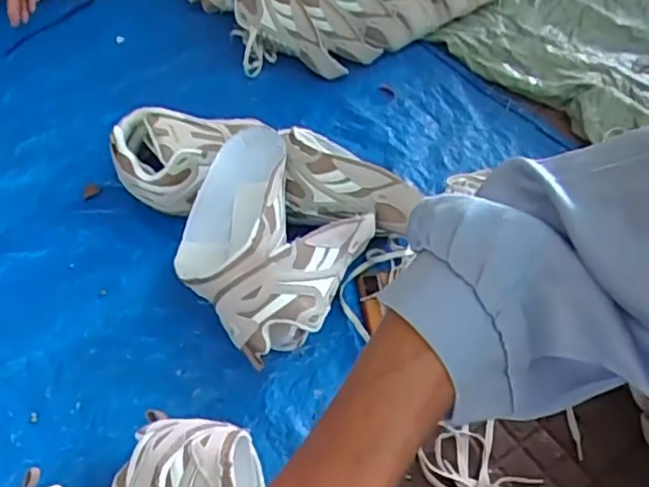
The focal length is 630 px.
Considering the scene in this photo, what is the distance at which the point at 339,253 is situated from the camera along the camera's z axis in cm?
78.2

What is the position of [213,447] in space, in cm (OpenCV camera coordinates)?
(-10.1, 18.5, 57.5)

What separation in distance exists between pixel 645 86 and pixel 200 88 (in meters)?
0.827

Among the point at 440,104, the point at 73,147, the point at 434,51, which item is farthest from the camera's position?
the point at 434,51

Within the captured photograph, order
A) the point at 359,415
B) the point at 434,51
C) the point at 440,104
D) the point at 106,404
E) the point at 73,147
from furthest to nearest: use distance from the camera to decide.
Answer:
1. the point at 434,51
2. the point at 440,104
3. the point at 73,147
4. the point at 106,404
5. the point at 359,415

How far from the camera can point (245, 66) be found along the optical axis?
116.4cm

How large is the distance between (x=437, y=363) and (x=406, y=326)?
0.021 metres

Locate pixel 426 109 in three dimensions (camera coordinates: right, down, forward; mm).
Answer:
(184, -241, 1137)

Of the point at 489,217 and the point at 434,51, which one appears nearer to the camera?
the point at 489,217

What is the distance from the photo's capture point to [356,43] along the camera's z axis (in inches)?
44.79

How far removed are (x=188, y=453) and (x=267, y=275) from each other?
0.695ft

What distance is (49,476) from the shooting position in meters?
0.699

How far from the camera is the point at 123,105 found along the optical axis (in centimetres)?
106.5

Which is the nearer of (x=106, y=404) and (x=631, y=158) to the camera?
(x=631, y=158)

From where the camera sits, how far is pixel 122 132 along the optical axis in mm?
889

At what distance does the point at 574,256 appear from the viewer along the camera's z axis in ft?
0.928

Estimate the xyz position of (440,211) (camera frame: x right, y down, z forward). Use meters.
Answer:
(0.055, -0.015, 0.301)

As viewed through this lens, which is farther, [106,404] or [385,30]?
[385,30]

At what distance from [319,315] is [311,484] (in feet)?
1.573

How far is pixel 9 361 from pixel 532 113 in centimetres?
92.7

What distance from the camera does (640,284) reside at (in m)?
0.271

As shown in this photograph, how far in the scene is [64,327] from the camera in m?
0.827

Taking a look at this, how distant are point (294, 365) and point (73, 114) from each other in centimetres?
60.3
